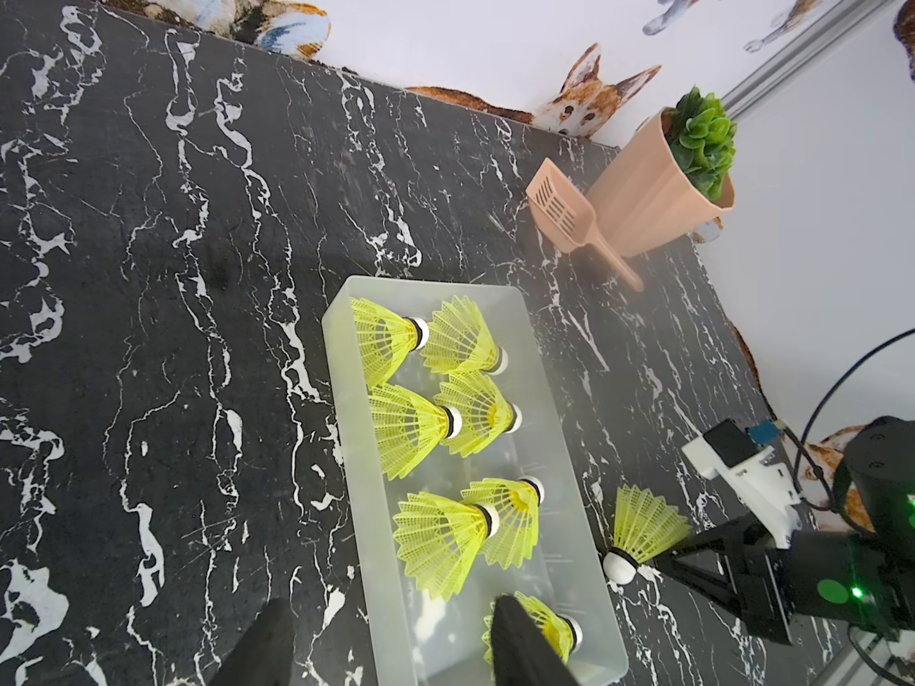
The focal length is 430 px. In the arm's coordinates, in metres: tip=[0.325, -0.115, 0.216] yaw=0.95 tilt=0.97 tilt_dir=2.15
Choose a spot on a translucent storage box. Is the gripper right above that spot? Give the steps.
Translucent storage box: at (371, 586)
Where the gripper would land: (240, 592)
Gap right in the picture ≈ 0.080 m
Gap up in the picture ≈ 0.002 m
Picture right, in the arm's axes = (cos(yaw), sin(yaw)) = (cos(0.95), sin(0.95)) = (0.582, 0.813)
Picture up, in the arm's axes = (-sin(yaw), cos(yaw)) = (-0.813, 0.582)
Move = gap right · picture right + gap up · picture up = 0.080 · (0.582, 0.813) + 0.002 · (-0.813, 0.582) = (0.045, 0.066) m
Target = tip + move = (0.325, -0.115) + (0.045, 0.066) = (0.370, -0.049) m
Length of the move = √(0.045² + 0.066²) = 0.080 m
Lined up (within 0.02 m)? 0.080 ≥ 0.02, so no
